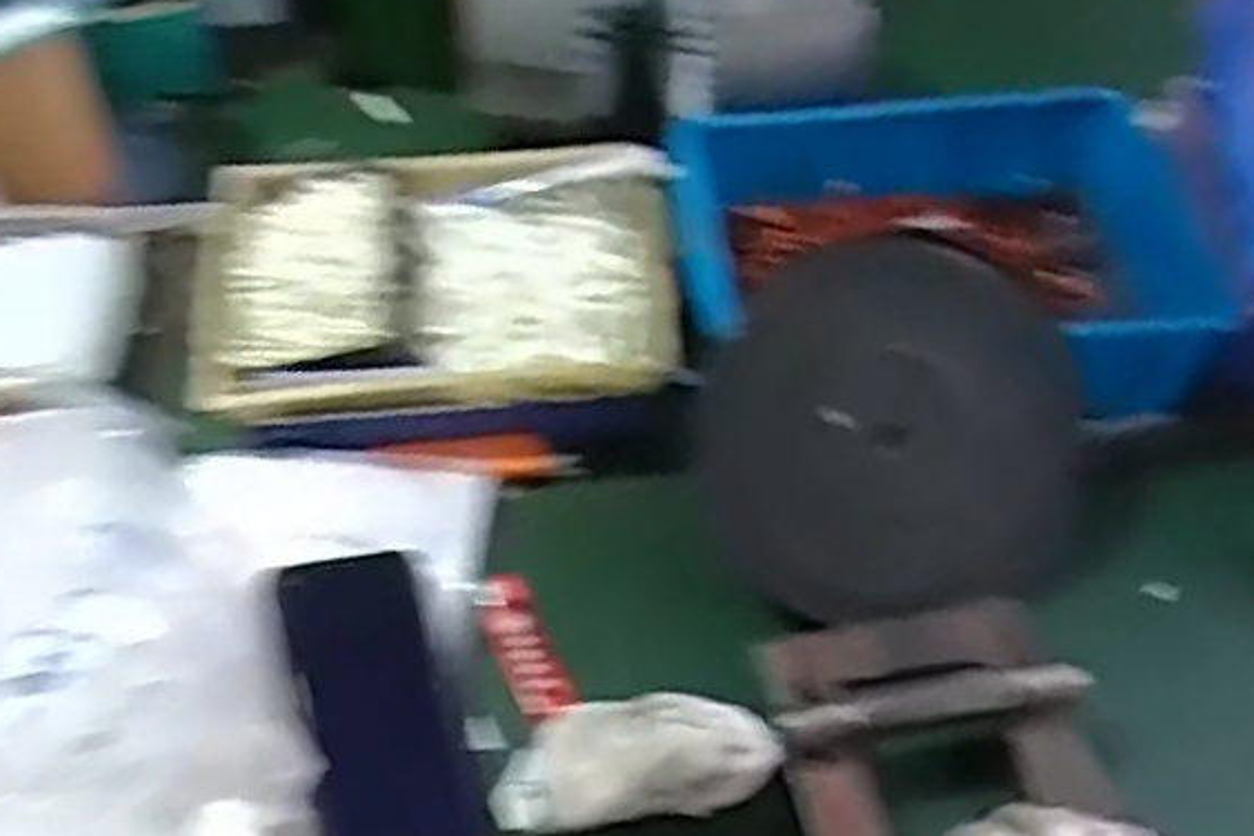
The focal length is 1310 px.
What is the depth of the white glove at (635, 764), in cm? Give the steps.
Edge pixels: (490, 792), (783, 754)
Actual size ~ 13.4 cm
Size in pixels = sqrt((783 - 490)**2 + (792 - 754)**2) = 295 px
Distance from the camera = focal length * actual size / size in pixels = 1310 * 13.4 / 295 = 59.5 cm
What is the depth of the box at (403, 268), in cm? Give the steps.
Edge pixels: (189, 302), (677, 274)
Actual size ~ 27.5 cm
Size in pixels = sqrt((677 - 189)**2 + (302 - 274)**2) = 489 px
Distance from the camera = focal length * actual size / size in pixels = 1310 * 27.5 / 489 = 73.7 cm
